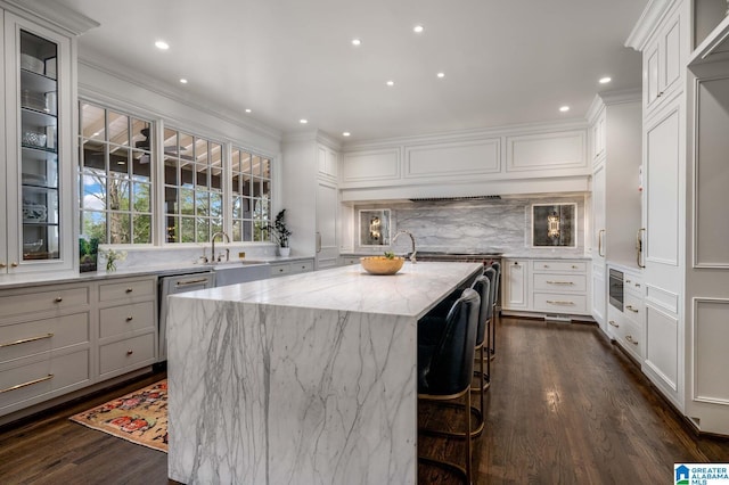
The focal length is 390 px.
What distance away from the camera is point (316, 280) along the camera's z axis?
240 centimetres

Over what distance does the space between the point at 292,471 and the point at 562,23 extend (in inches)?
135

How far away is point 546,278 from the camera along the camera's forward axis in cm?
534

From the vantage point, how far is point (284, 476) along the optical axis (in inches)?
62.8

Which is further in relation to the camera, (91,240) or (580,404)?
(91,240)

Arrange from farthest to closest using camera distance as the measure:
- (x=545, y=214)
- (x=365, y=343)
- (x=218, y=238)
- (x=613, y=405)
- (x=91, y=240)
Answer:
(x=545, y=214)
(x=218, y=238)
(x=91, y=240)
(x=613, y=405)
(x=365, y=343)

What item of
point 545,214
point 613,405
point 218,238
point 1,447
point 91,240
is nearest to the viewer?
point 1,447

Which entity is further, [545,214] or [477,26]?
[545,214]

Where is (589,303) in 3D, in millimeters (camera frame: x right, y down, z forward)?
(2945, 798, 5113)

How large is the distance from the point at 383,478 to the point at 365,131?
513 centimetres

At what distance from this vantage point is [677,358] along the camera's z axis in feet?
7.95

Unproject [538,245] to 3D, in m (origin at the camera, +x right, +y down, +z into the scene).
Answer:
(2.57, 0.04, 5.79)

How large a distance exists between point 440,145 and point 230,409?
507 cm

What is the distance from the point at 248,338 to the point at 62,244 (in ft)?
6.86

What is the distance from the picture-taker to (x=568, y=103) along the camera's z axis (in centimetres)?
464

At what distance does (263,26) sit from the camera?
2992 millimetres

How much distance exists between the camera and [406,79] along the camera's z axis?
394 centimetres

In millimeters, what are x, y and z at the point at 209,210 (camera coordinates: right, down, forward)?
(-1911, -399, 4801)

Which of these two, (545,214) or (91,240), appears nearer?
(91,240)

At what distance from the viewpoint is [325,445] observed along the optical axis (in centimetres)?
152

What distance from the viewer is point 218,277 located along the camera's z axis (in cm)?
390

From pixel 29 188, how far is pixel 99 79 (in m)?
1.35

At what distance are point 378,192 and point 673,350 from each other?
4.51m
